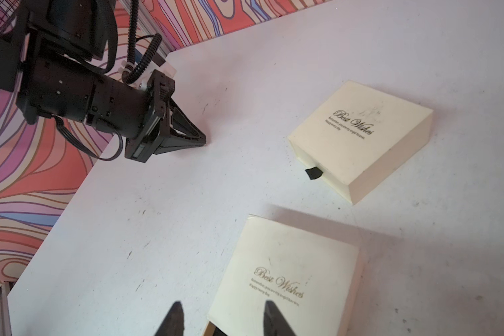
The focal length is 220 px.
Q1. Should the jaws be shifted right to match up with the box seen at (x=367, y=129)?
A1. yes

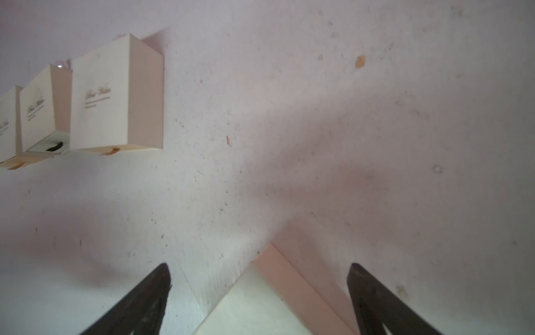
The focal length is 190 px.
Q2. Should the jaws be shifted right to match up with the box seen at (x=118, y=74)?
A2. no

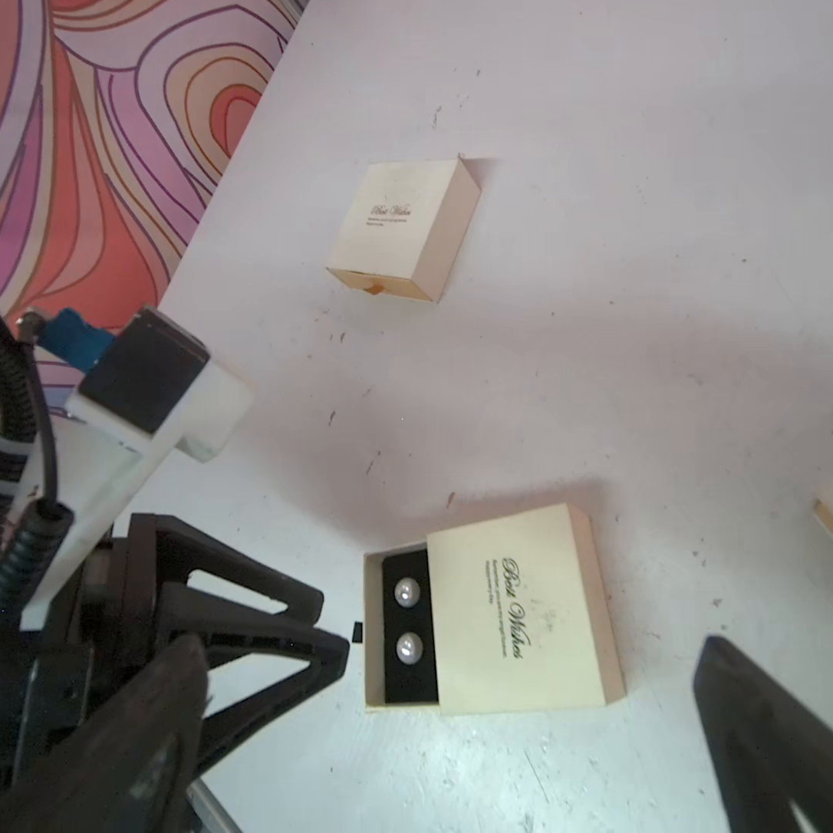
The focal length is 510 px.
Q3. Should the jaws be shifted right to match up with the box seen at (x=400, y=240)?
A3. no

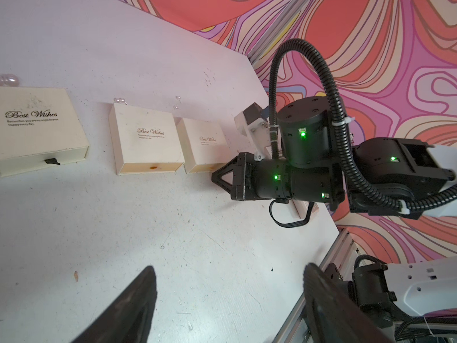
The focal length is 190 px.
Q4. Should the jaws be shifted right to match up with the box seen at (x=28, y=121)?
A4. no

